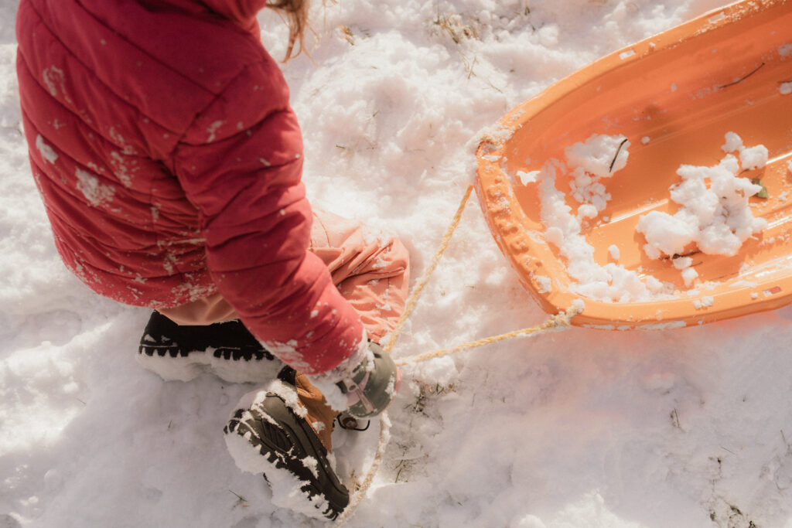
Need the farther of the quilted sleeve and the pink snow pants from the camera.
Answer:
The pink snow pants
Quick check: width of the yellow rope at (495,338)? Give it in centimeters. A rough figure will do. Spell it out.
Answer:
One centimetre
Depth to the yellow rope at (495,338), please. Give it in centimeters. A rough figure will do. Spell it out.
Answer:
One hundred eighteen centimetres
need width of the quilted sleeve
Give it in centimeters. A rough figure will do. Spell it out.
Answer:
Eleven centimetres
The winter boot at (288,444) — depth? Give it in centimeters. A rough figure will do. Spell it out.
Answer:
One hundred ten centimetres
